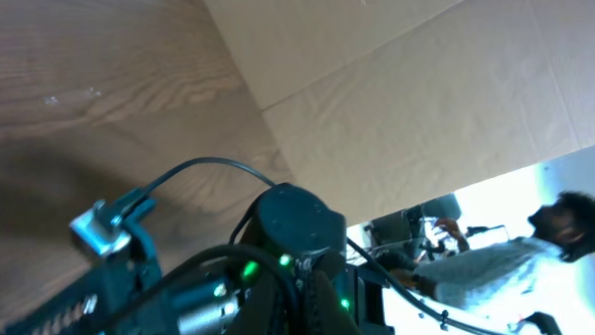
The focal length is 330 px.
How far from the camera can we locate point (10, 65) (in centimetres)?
38.9

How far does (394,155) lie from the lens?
838 mm

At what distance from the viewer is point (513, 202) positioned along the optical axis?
232.7cm

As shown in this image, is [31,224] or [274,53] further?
[274,53]

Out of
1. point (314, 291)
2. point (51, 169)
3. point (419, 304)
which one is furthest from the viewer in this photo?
point (51, 169)

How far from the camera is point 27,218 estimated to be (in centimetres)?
34.5

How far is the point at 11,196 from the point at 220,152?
381 mm

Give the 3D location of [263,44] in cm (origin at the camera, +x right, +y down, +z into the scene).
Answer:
(-8.9, -32.1, 85.8)

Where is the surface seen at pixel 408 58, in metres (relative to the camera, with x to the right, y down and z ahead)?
(0.259, -0.253, 0.763)

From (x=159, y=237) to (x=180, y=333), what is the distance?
12.34 inches

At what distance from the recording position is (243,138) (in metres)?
0.785

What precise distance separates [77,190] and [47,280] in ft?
0.361

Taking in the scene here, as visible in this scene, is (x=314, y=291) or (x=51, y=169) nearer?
(x=314, y=291)

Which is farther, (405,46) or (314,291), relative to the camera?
(405,46)

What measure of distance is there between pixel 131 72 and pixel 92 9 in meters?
0.114

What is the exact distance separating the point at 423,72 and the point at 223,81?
47.8 centimetres

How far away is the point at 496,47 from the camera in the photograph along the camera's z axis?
27.77 inches

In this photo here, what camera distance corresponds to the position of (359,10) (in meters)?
0.765

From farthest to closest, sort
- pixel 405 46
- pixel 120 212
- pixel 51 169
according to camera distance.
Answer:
pixel 405 46 → pixel 51 169 → pixel 120 212

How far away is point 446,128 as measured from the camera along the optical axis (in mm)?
781

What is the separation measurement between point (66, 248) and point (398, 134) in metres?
0.709

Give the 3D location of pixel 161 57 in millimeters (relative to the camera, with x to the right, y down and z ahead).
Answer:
(-267, -214, 638)

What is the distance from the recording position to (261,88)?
35.18 inches
